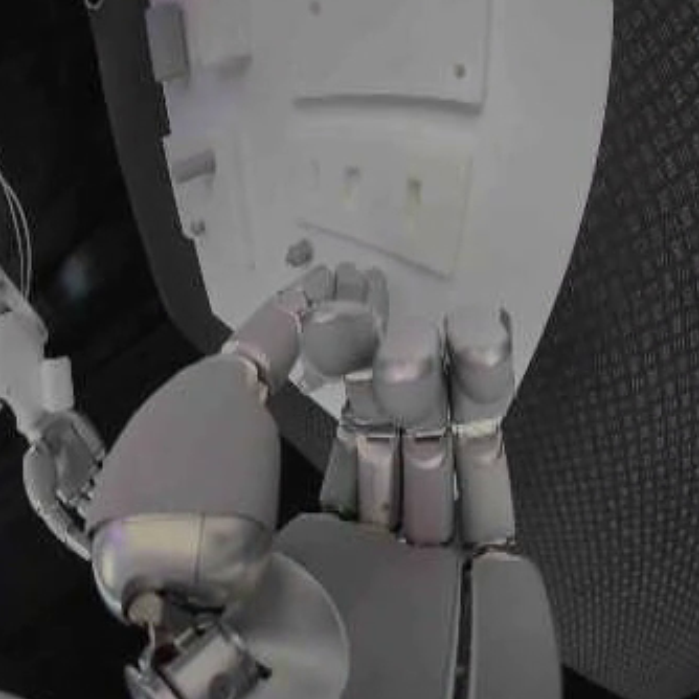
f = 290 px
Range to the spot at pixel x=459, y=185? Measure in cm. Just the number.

11.3

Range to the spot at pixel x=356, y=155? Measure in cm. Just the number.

13.5

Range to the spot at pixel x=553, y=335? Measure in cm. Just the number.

12.4

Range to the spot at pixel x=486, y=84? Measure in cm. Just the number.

9.2

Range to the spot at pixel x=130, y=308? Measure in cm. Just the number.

101.6

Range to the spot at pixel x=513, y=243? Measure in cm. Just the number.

11.5

